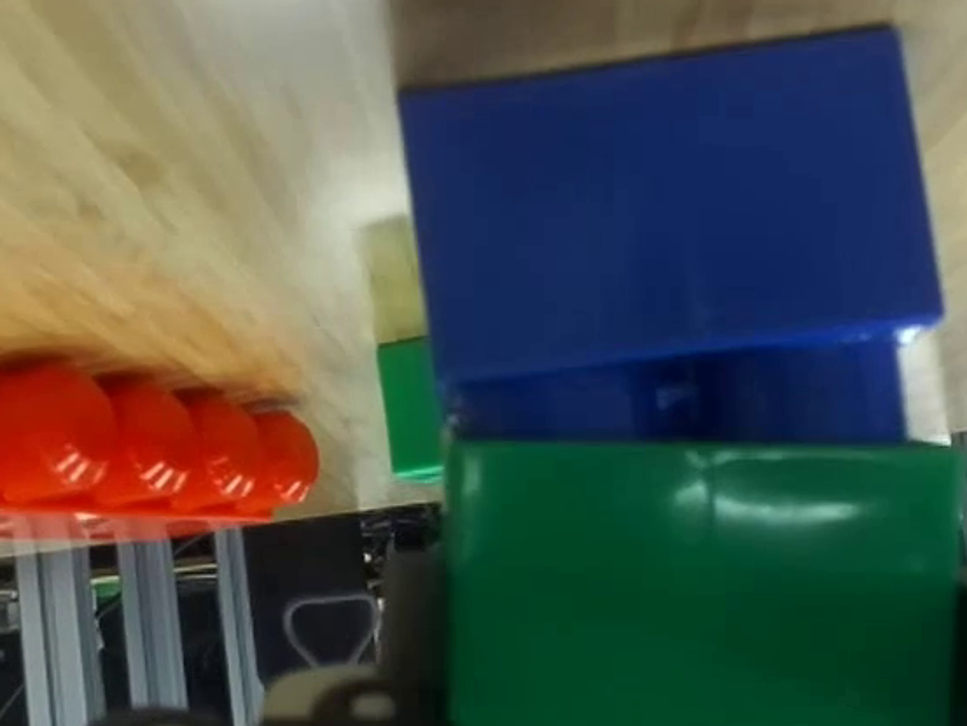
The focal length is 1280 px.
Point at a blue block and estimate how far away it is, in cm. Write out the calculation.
Location: (672, 200)
Edges: (419, 244), (920, 178)
Apparent size = √((920 − 419)² + (244 − 178)²) = 505 px
Real size ≈ 6.2 cm
Depth = focal length × real size / apparent size = 1280 × 6.2 / 505 = 15.7 cm
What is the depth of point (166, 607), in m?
0.920
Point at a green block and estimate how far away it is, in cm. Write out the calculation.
Location: (758, 628)
Edges: (451, 594), (954, 598)
Apparent size = √((954 − 451)² + (598 − 594)²) = 503 px
Real size ≈ 5.9 cm
Depth = focal length × real size / apparent size = 1280 × 5.9 / 503 = 15.0 cm
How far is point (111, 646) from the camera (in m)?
0.906
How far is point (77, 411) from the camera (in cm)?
27.0
